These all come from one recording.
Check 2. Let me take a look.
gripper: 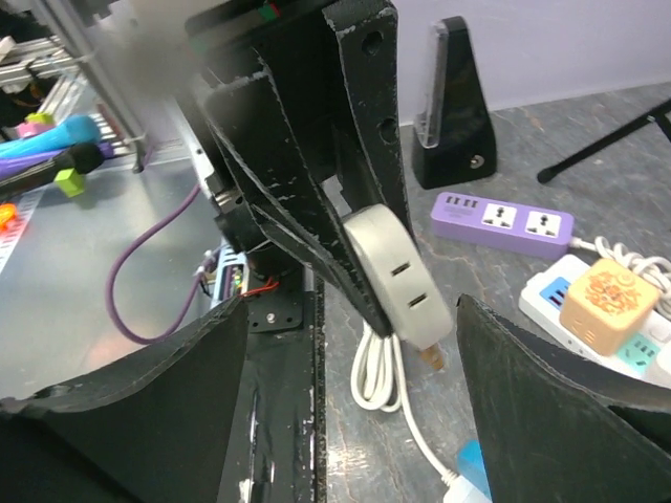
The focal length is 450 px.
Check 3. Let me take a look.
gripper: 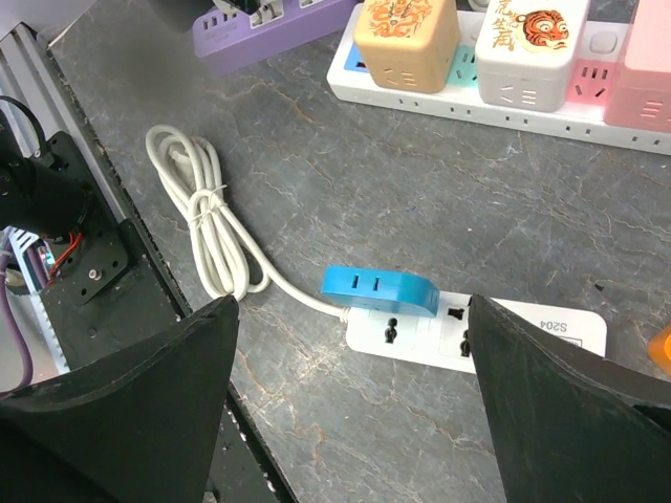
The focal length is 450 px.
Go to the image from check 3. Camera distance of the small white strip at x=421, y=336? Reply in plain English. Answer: The picture puts the small white strip at x=421, y=336 at a depth of 11.5 in.
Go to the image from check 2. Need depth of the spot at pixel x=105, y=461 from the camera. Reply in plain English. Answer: The spot at pixel x=105, y=461 lies at roughly 2.5 in from the camera.
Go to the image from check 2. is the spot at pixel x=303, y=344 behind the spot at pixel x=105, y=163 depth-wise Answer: No
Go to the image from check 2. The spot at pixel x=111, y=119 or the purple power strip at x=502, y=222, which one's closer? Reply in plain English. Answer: For the purple power strip at x=502, y=222 versus the spot at pixel x=111, y=119, closer to the camera is the purple power strip at x=502, y=222.
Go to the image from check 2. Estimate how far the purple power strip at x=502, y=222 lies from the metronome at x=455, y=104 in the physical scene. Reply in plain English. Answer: The Euclidean distance from the metronome at x=455, y=104 to the purple power strip at x=502, y=222 measures 5.9 in.
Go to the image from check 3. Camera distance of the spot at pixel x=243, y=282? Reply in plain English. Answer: Measured from the camera, the spot at pixel x=243, y=282 is 14.0 in away.
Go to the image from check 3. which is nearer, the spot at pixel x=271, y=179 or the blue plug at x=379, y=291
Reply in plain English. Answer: Of the spot at pixel x=271, y=179 and the blue plug at x=379, y=291, the shallower in depth is the blue plug at x=379, y=291.
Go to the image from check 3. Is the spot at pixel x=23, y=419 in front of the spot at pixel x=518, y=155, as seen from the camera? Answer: Yes
